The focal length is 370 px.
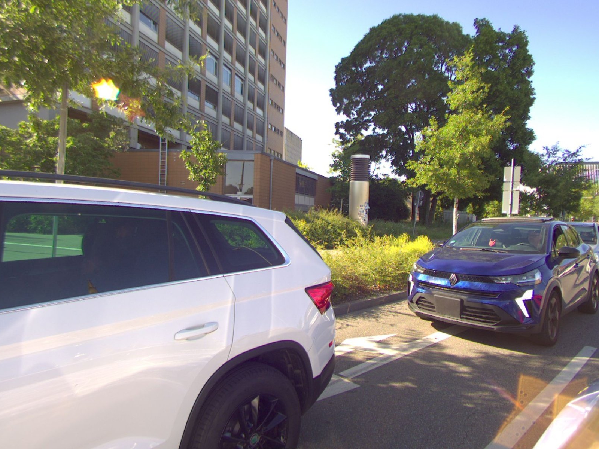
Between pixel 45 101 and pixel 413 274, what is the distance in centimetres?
519

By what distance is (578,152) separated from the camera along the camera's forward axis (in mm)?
28654

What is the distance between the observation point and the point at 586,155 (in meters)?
28.2

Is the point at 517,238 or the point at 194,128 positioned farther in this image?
the point at 517,238

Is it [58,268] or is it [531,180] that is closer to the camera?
[58,268]

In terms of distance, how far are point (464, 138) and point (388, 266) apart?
235 inches

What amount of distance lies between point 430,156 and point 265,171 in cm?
1315

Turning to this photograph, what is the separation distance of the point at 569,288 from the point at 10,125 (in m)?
28.5

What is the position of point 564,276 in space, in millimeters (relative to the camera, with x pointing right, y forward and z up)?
(3512, 5121, -663)

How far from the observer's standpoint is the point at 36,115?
443 centimetres

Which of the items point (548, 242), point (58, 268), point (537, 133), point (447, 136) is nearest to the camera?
point (58, 268)

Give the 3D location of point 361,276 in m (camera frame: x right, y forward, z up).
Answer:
(1.19, 7.28, -0.97)

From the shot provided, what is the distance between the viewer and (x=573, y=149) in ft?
94.2

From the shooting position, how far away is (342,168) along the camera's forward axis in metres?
22.6

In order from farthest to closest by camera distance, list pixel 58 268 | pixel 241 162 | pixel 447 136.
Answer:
pixel 241 162
pixel 447 136
pixel 58 268

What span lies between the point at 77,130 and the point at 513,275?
2377cm

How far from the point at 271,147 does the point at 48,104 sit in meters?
54.0

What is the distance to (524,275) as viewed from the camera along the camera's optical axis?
186 inches

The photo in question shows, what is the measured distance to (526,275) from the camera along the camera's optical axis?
15.4ft

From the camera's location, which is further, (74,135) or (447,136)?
(74,135)

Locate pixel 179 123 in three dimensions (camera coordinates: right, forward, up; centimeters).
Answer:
(-145, 437, 116)

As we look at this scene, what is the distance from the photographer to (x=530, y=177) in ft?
65.3

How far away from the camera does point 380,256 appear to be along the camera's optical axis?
8.07 m
